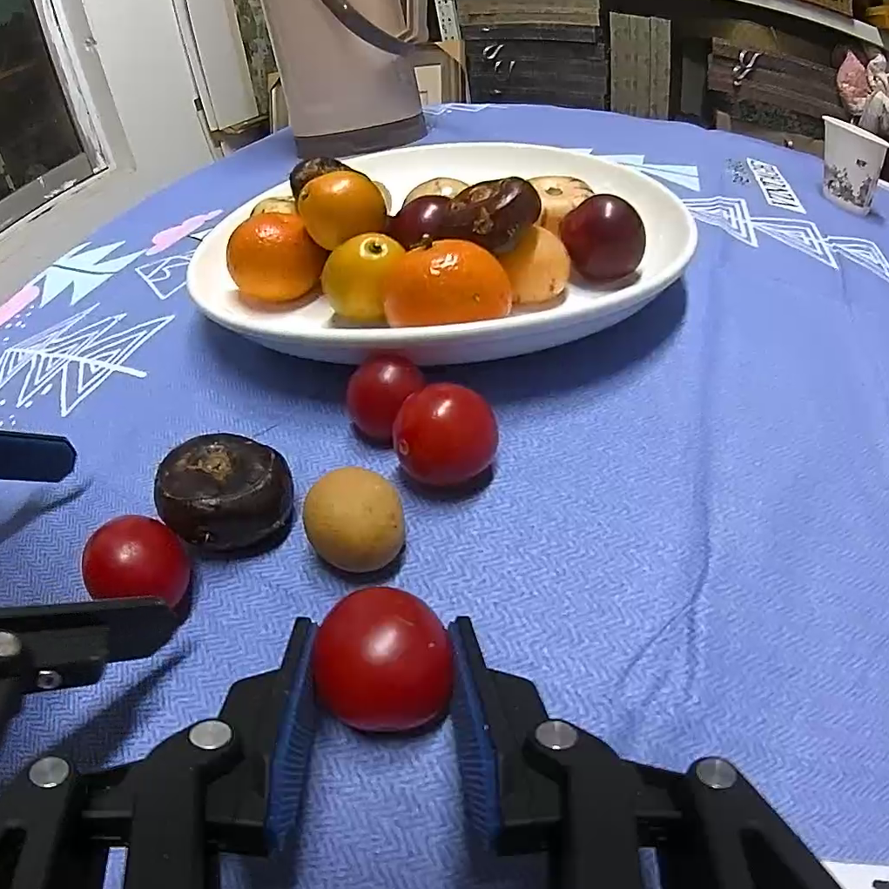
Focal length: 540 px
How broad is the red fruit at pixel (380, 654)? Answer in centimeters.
Around 2.9 centimeters across.

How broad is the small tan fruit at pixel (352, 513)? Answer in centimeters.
Around 2.6 centimeters across.

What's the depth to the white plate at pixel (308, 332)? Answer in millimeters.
Depth: 171 millimeters.

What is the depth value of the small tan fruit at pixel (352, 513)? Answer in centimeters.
It's 13.6 centimeters away.

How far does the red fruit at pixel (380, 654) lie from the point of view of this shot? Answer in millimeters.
Looks like 102 millimeters.

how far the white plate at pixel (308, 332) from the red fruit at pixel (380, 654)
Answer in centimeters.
It's about 11.3 centimeters.

